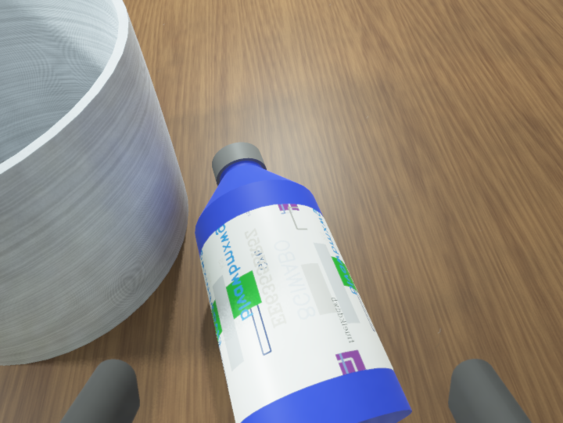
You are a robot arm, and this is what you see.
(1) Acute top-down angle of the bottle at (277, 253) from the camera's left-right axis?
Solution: Around 73 deg.
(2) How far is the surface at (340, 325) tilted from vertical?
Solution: Around 62 deg.
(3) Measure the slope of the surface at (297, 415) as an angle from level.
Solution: Around 18 deg.
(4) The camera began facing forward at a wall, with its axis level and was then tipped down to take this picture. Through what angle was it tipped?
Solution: Around 54 deg.
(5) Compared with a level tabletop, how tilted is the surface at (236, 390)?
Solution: Around 61 deg.
